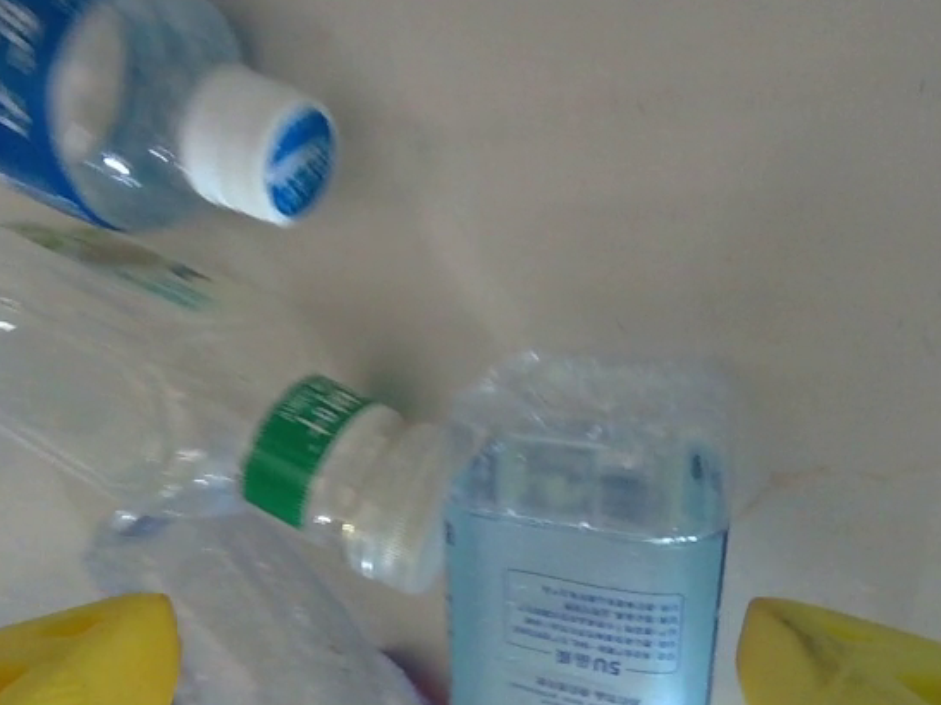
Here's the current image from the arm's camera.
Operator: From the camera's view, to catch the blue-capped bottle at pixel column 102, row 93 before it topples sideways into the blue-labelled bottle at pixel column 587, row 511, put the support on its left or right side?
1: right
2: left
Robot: 1: right
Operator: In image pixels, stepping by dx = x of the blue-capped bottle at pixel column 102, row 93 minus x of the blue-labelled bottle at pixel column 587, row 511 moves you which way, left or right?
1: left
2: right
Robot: 1: left
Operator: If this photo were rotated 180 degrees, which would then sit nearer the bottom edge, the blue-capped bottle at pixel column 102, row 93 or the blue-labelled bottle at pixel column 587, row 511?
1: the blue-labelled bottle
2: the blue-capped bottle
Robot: 2: the blue-capped bottle
